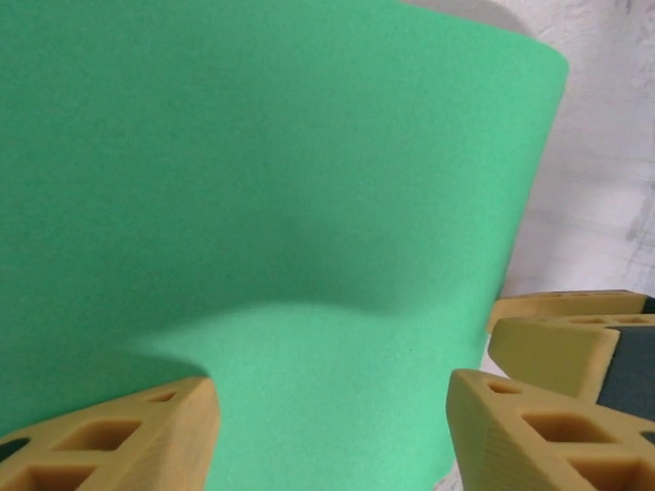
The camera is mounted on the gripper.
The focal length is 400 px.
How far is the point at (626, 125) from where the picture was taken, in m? Roughly 0.240 m.
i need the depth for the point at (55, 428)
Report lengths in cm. About 6.8 cm.
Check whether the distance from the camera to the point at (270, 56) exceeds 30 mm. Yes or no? Yes.
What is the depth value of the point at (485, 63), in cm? Approximately 12.3 cm.
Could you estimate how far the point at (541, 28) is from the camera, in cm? 14.4 cm or so.
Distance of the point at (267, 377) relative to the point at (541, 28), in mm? 153 mm
